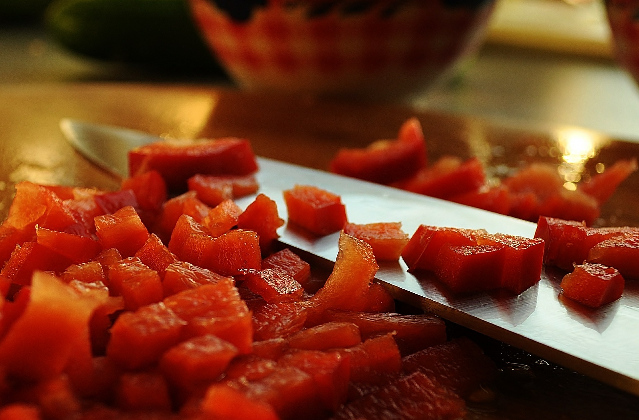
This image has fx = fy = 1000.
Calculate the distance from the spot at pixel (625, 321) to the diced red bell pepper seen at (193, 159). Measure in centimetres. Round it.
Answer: It comes to 11 cm.
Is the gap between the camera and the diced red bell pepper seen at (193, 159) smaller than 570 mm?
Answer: yes
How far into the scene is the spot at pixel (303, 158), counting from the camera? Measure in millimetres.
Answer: The spot at pixel (303, 158) sits about 281 mm away.
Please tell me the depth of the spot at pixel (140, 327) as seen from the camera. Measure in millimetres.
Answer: That's 166 mm.
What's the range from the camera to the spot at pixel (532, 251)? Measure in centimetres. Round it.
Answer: Around 19 cm.
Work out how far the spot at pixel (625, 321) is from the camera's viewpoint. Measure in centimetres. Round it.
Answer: That's 18 cm.
